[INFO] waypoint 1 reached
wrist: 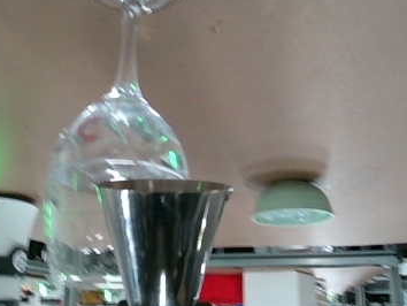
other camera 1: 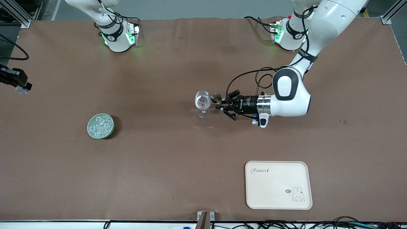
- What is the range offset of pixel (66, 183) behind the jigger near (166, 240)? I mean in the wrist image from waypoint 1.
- About 10.5 cm.
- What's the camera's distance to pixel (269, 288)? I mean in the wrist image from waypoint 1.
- About 215.1 cm.
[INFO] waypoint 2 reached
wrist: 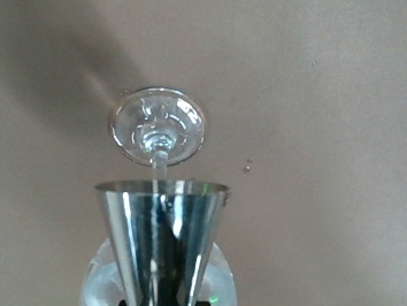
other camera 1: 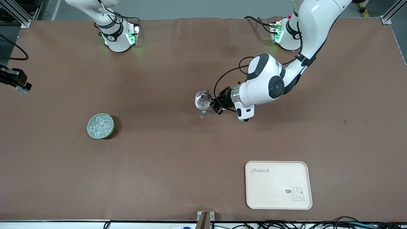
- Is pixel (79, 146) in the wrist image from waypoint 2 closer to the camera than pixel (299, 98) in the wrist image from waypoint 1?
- Yes.
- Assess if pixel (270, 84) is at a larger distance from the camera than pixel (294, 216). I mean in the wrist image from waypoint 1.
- No.
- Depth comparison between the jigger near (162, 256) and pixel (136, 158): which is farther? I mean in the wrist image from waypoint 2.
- Pixel (136, 158).
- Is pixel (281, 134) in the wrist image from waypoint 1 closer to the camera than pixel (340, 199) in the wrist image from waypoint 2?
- No.
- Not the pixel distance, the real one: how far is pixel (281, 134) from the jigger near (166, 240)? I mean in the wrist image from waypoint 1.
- About 44.8 cm.
